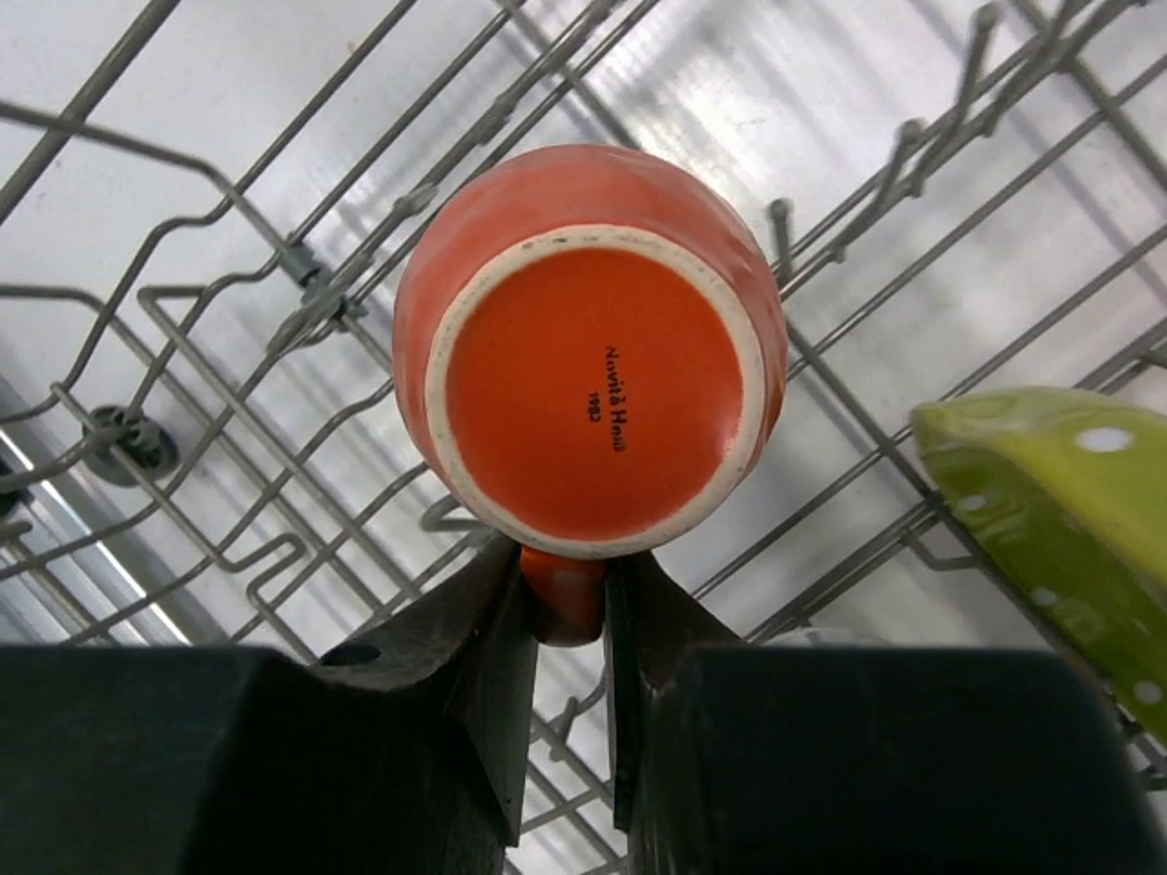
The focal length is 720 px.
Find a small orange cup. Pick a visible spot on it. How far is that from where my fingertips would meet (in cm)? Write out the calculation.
Where the fingertips would meet: at (571, 522), depth: about 14.9 cm
Small orange cup: at (593, 374), depth: about 7.9 cm
Forward = object depth - fingertip depth = 7.9 - 14.9 = -7.0 cm
Right of the fingertips: about 0.5 cm
Down from the fingertips: about -2.5 cm
Total distance = sqrt(forward^2 + right^2 + down^2) = sqrt((-7.0)^2 + 0.5^2 + (-2.5)^2) = 7.4 cm
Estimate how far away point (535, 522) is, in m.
0.082
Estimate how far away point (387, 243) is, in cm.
26.5
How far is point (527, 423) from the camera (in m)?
0.079
